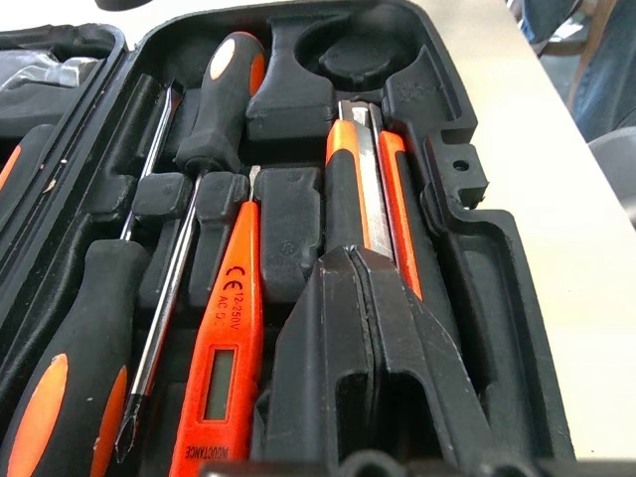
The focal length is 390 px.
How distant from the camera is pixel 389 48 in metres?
0.185

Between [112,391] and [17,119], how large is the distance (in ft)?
0.454

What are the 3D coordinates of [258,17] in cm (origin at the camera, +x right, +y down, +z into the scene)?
(-3.0, -11.4, 19.9)

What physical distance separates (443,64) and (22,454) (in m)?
0.182

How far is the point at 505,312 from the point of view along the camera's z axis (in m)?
0.100

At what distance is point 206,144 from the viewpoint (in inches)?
5.70

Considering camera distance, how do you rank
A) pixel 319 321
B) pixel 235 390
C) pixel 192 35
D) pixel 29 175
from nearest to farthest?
pixel 319 321, pixel 235 390, pixel 29 175, pixel 192 35

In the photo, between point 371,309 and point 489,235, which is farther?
point 489,235

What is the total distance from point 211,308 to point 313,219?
0.135ft

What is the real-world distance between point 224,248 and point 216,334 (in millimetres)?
31

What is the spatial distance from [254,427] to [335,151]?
0.090 metres

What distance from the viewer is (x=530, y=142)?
0.525 feet

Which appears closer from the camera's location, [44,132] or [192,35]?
[44,132]

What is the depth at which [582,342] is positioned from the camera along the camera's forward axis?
0.367ft

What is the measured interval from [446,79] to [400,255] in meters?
0.082

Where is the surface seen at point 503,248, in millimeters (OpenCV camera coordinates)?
(51, 3, 107)

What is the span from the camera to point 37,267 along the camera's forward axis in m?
0.119

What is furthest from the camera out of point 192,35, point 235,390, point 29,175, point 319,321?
point 192,35

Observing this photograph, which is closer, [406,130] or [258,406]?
[258,406]

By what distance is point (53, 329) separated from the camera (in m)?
0.114

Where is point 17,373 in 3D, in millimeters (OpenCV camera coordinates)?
(-82, 37, 106)

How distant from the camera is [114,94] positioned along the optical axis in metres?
0.165

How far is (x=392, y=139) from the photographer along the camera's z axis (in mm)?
142
